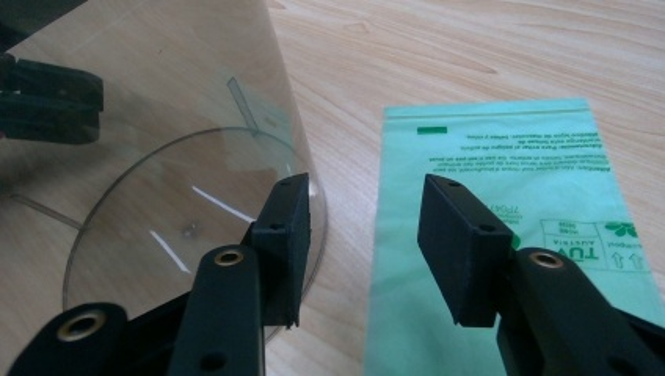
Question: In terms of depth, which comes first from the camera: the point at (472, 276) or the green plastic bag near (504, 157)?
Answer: Going with the point at (472, 276).

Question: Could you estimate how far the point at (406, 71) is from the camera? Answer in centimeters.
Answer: 21.2 cm or so.

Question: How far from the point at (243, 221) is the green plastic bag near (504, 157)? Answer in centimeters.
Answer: Roughly 13.4 cm in a straight line.

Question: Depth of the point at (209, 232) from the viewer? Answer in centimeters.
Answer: About 17.7 cm.

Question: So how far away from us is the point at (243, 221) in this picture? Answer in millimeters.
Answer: The depth is 176 mm.

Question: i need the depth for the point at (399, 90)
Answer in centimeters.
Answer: About 20.4 cm.

